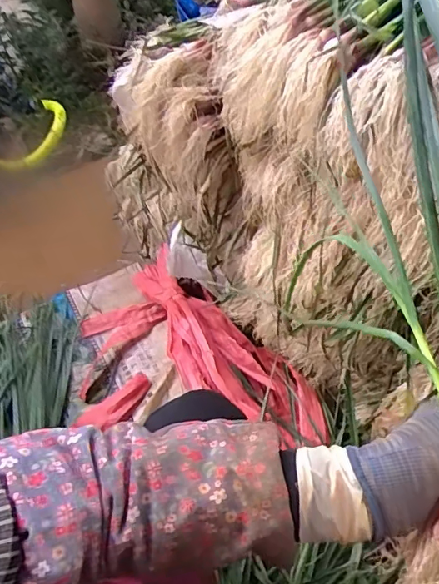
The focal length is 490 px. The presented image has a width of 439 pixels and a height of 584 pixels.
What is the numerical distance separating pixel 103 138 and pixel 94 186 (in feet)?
0.820

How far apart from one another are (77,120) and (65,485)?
5.783 ft

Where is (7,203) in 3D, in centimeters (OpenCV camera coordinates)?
(-70.0, -29.2, 166.5)

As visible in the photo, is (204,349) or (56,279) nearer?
(204,349)

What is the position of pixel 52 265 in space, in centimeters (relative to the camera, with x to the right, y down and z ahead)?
(-51.5, -8.0, 154.7)

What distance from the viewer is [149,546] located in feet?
1.132

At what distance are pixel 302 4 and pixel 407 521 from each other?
0.641 meters

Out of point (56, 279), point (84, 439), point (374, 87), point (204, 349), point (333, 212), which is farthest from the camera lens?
point (56, 279)

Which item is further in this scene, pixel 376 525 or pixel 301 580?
pixel 301 580

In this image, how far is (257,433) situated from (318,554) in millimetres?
430

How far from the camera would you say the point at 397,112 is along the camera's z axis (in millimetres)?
485

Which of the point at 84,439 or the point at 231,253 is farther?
the point at 231,253

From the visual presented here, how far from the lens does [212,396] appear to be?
549 mm

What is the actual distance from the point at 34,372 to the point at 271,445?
84.0 centimetres

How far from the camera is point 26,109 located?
1.884m

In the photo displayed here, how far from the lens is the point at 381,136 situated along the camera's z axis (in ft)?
1.668

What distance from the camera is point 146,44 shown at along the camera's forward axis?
0.850 meters

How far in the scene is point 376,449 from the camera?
0.334 metres

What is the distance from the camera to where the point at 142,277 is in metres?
1.224

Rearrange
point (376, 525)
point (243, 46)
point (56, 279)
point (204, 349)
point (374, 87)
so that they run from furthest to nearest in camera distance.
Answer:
1. point (56, 279)
2. point (204, 349)
3. point (243, 46)
4. point (374, 87)
5. point (376, 525)

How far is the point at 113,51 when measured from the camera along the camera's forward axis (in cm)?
177.2

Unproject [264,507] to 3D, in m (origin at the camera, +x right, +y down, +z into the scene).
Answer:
(0.030, 0.145, 0.322)

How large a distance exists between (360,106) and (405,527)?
1.375 ft
